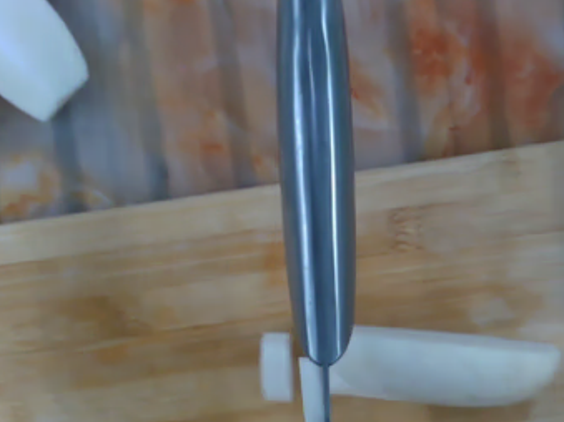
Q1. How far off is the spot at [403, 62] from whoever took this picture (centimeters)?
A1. 34.9

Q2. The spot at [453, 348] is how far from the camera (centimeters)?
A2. 30.8

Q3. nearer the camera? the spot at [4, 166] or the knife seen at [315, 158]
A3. knife seen at [315, 158]

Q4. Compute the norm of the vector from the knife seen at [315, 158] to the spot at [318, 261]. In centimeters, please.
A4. 2.2

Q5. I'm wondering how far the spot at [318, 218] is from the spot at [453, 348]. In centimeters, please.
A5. 17.0

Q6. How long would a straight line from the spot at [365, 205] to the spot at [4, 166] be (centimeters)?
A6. 17.2

